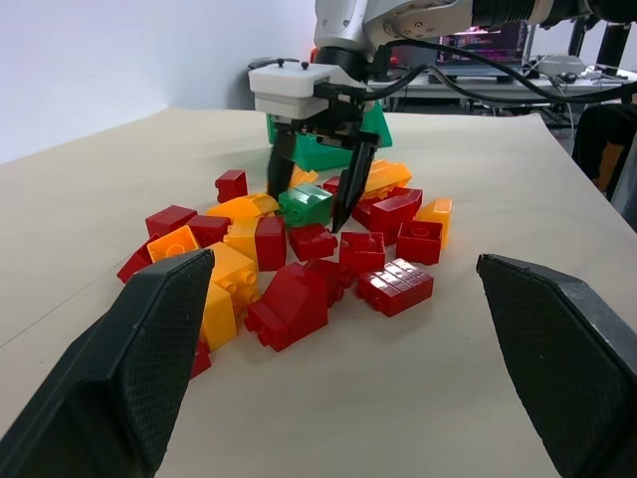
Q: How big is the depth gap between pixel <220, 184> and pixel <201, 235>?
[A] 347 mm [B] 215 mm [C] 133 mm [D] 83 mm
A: [D] 83 mm
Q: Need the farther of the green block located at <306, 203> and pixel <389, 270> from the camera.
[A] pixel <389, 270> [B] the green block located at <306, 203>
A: [B] the green block located at <306, 203>
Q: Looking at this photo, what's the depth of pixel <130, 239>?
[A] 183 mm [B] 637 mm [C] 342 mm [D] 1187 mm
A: [C] 342 mm
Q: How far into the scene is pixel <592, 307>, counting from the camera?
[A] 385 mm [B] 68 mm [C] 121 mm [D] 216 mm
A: [B] 68 mm
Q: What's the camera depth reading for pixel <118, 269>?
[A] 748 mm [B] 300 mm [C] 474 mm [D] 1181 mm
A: [B] 300 mm
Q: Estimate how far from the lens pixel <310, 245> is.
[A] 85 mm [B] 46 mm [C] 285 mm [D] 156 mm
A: [C] 285 mm
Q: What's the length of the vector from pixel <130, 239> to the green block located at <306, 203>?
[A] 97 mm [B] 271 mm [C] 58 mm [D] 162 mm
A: [D] 162 mm
